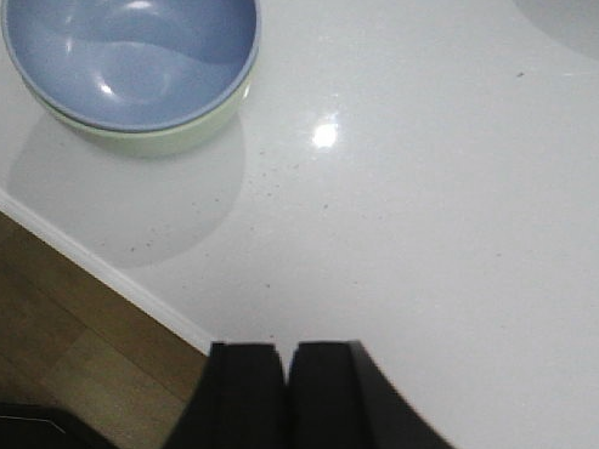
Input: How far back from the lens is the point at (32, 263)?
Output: ~117.9 cm
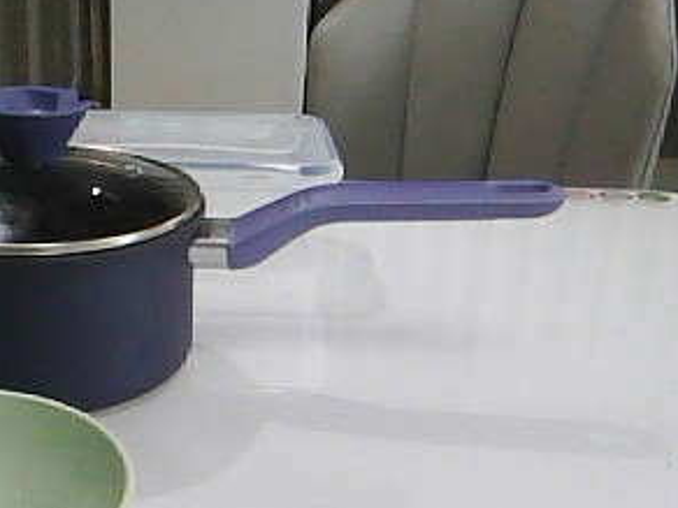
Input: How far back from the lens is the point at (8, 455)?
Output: ~44.3 cm
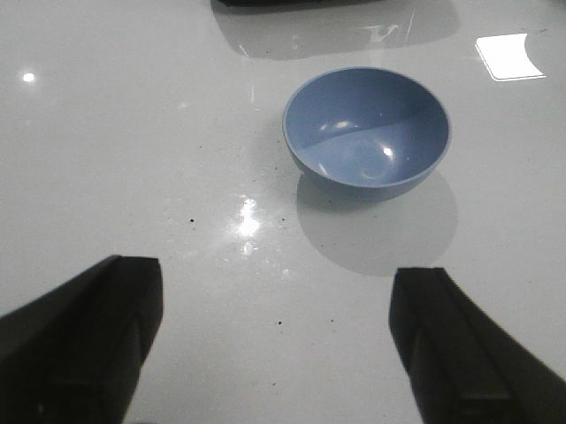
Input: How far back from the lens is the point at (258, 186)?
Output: ~38.9 cm
